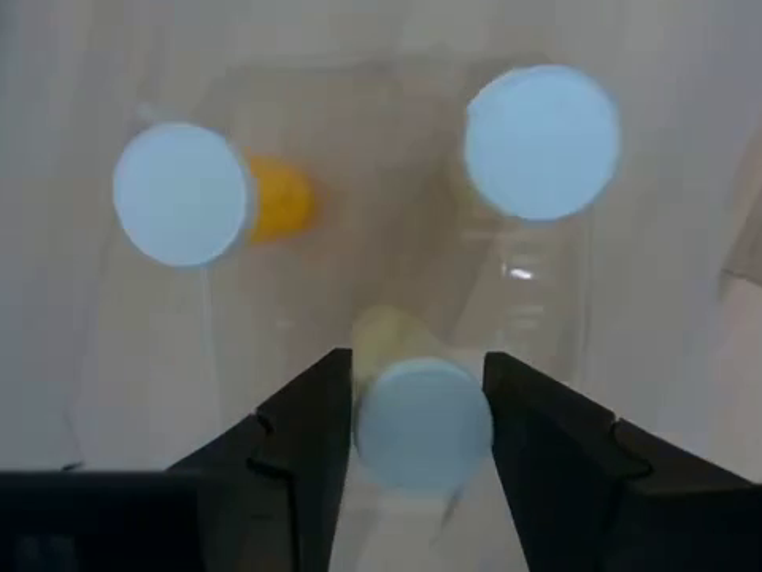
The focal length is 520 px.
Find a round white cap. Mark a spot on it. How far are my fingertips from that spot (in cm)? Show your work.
Where the fingertips would meet: pixel (429, 381), depth ~ 11.0 cm
Round white cap: pixel (426, 429), depth ~ 9.5 cm
Ahead = object depth - fingertip depth = 9.5 - 11.0 = -1.5 cm
Right of the fingertips ~ -0.2 cm
Down from the fingertips ~ 0.6 cm
Straight-line distance = sqrt(ahead**2 + right**2 + down**2) = sqrt((-1.5)**2 + (-0.2)**2 + 0.6**2) = 1.6 cm
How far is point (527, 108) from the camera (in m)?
0.089
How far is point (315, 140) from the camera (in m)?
0.154
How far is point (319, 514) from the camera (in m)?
0.075
